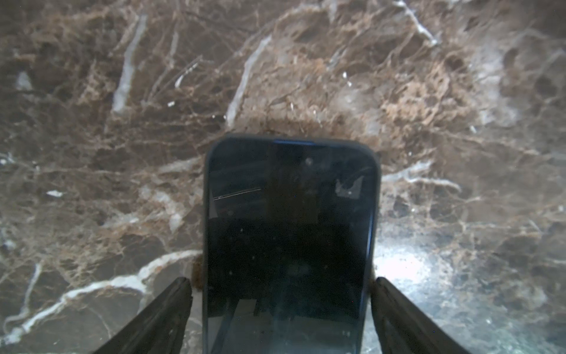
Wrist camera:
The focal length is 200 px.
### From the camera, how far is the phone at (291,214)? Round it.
around 8 cm

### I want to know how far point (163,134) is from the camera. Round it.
around 9 cm

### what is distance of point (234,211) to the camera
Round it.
around 9 cm

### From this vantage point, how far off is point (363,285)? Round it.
around 9 cm

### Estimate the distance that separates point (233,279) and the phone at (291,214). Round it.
around 4 cm

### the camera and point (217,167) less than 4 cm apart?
no

